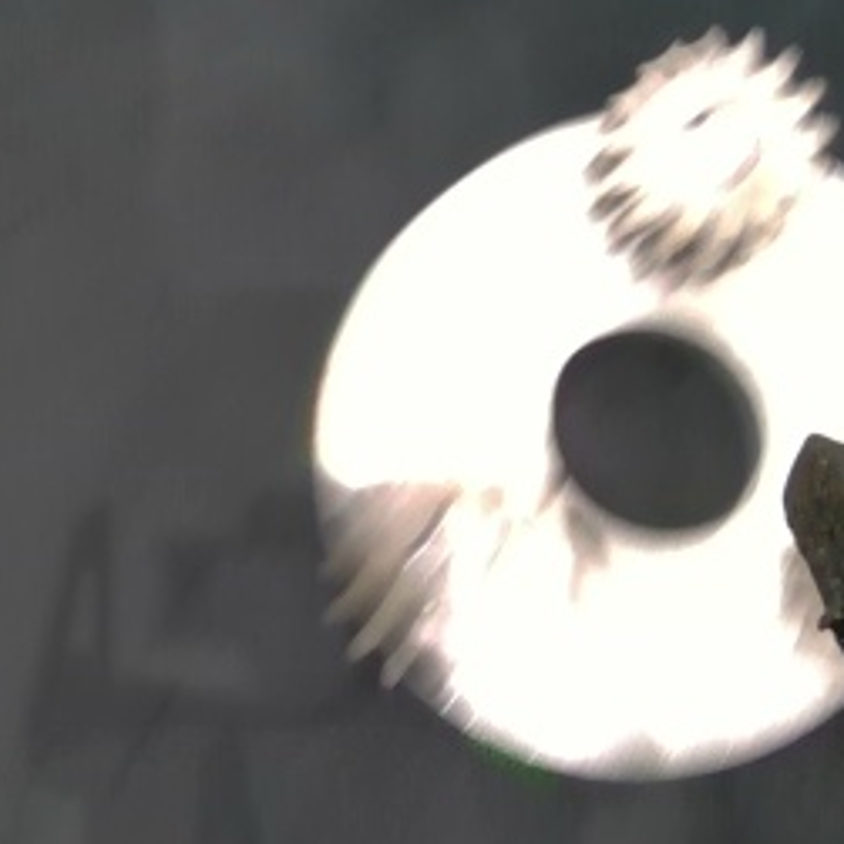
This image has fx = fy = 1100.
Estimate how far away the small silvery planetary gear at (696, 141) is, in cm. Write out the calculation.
Real size ≈ 4.3 cm
Endpoints: (636, 81), (778, 224)
Size in pixels = √((778 - 636)² + (224 - 81)²) = 202 px
Distance from the camera = focal length · real size / size in pixels = 1100 · 4.3 / 202 = 23.4 cm
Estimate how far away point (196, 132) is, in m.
0.234
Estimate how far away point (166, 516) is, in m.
0.234
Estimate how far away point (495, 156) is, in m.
0.235
